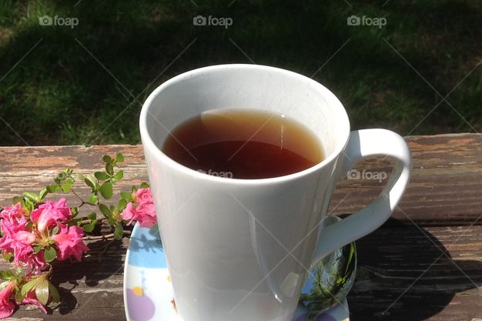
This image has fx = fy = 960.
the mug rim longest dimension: 85 millimetres
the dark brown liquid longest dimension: 69 millimetres
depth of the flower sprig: 452 millimetres
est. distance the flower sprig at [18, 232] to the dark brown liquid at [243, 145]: 114 millimetres
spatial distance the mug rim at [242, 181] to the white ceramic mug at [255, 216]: 19 millimetres
